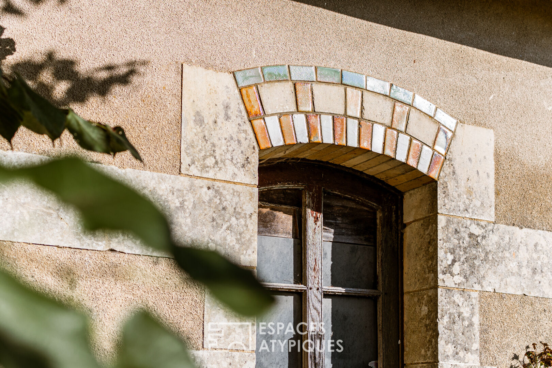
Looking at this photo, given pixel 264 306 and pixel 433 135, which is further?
pixel 433 135

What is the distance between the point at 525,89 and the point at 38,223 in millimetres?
2826

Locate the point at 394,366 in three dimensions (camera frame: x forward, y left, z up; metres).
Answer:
(3.08, -0.64, -1.00)

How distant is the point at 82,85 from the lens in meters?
2.37

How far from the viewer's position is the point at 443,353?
2809mm

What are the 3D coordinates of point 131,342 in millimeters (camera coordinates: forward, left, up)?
(300, 77, -84)

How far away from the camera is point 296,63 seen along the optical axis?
2.82 metres

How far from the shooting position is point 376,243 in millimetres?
3197

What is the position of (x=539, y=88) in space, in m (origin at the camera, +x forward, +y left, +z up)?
(3.45, -1.61, 0.58)

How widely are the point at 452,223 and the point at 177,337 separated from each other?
285 centimetres

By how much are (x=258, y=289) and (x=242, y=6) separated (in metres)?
2.61

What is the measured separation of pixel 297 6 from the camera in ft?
9.50

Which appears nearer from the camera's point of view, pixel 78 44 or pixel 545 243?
pixel 78 44

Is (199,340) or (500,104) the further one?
(500,104)

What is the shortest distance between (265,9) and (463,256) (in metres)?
1.63

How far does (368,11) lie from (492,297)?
167 cm

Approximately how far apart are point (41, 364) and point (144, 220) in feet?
0.28

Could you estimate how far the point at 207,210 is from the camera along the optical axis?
8.12 feet

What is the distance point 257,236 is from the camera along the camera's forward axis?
260 cm

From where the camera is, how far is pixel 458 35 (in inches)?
129

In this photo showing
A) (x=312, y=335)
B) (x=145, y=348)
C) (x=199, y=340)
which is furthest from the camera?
(x=312, y=335)

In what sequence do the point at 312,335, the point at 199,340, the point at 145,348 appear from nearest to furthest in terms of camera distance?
the point at 145,348
the point at 199,340
the point at 312,335

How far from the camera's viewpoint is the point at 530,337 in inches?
121
